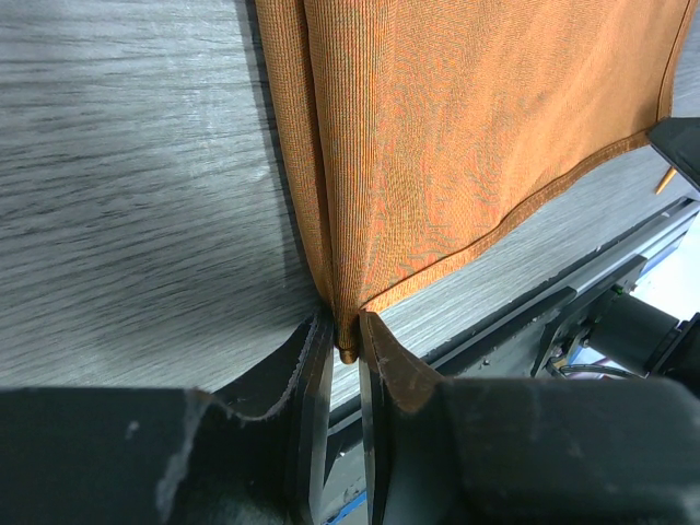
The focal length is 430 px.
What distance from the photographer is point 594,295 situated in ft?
1.26

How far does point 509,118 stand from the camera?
0.17 m

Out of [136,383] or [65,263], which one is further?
[136,383]

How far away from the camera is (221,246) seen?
0.11m

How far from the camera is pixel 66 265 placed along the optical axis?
0.09 metres

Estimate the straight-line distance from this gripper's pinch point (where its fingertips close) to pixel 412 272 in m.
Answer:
0.04

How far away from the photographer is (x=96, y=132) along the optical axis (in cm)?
8.0

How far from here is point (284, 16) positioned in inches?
3.50

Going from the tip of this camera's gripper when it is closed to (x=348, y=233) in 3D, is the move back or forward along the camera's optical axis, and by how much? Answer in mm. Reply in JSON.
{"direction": "back", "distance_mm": 22}

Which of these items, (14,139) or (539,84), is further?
(539,84)

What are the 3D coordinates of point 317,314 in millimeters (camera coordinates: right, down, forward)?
(-11, 16, 136)

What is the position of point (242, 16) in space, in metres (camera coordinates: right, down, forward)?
(-0.022, -0.051, 0.087)

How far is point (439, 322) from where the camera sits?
0.22m

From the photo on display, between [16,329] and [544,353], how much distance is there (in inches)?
14.61

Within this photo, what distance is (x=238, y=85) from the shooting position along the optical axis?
9.4cm

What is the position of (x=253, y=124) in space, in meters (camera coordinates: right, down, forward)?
(-0.023, -0.033, 0.100)

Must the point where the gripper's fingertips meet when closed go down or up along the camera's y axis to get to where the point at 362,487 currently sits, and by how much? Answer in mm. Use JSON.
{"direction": "down", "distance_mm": 117}

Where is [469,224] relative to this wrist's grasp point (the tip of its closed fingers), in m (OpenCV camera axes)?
(0.054, -0.035, 0.035)

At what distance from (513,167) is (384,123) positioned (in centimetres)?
8.8

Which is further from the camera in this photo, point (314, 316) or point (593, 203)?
point (593, 203)

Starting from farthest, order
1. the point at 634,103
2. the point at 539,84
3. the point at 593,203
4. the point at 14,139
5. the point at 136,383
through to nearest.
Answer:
the point at 593,203 → the point at 634,103 → the point at 539,84 → the point at 136,383 → the point at 14,139

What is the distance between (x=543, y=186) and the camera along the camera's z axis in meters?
0.22

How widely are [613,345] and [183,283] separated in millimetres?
400

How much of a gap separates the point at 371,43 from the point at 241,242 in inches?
2.33

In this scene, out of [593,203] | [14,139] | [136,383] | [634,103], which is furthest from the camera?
[593,203]

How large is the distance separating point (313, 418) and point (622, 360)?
0.39 m

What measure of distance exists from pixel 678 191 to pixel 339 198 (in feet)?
1.56
